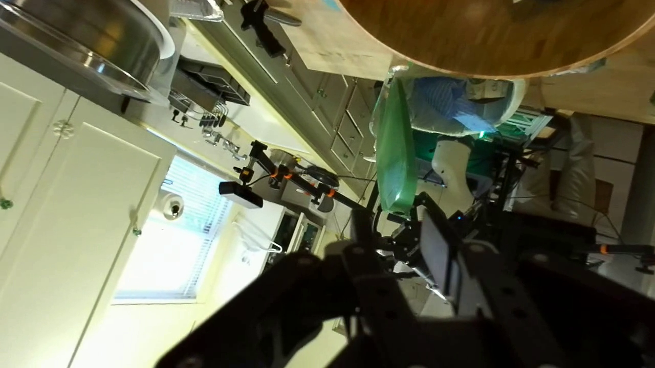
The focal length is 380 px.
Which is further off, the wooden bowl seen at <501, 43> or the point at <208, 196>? point at <208, 196>
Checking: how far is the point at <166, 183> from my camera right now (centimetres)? 211.7
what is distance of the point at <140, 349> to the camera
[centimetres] 222.5
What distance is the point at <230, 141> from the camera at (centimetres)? 228.8
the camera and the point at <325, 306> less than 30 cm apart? yes
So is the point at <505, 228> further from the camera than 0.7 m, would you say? yes
